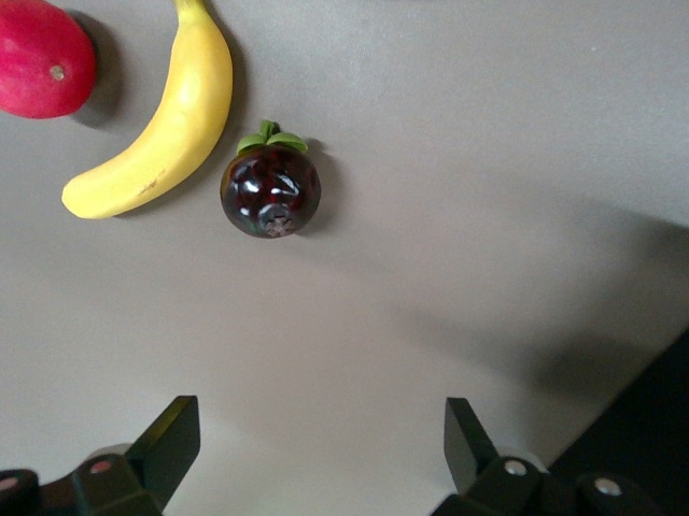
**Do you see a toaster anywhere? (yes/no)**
No

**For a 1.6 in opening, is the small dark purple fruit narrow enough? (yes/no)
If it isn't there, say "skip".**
No

